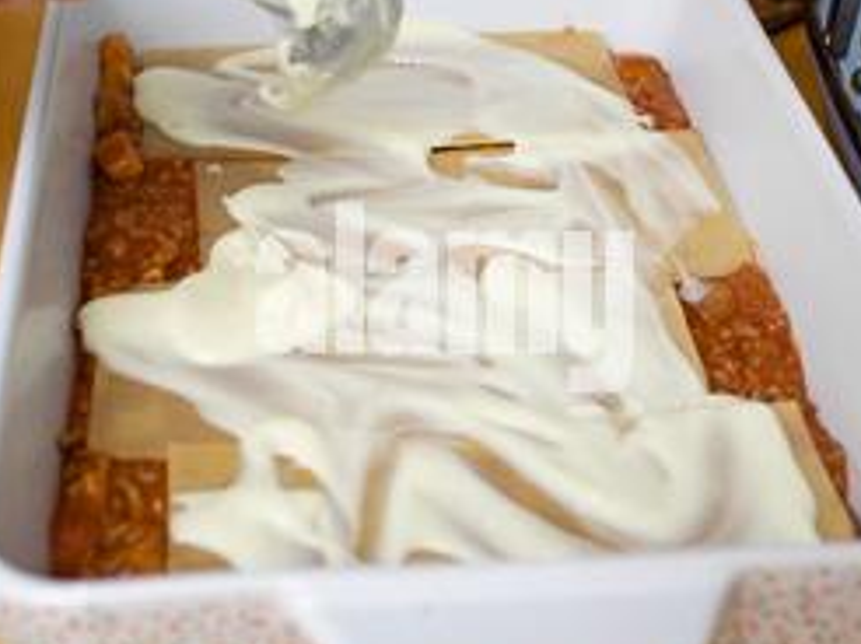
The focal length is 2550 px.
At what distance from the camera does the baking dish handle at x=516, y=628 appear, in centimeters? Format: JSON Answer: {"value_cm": 61.6}
